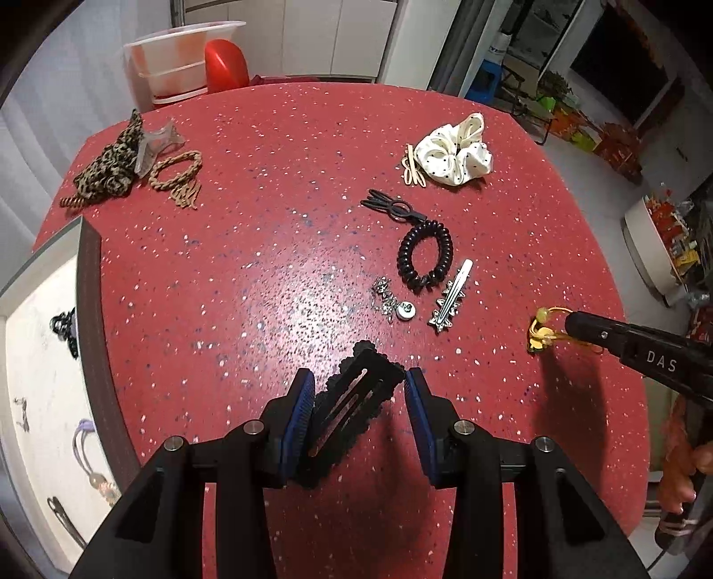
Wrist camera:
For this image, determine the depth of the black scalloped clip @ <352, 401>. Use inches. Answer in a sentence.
The distance between the lens and the black scalloped clip @ <352, 401> is 5 in.
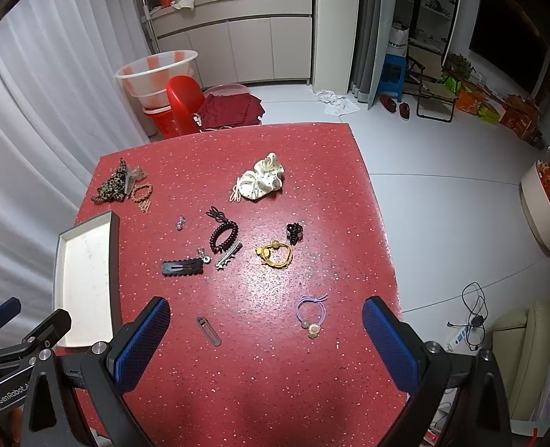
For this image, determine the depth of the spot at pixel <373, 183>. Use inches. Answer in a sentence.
The distance between the lens and the spot at pixel <373, 183> is 45 in.
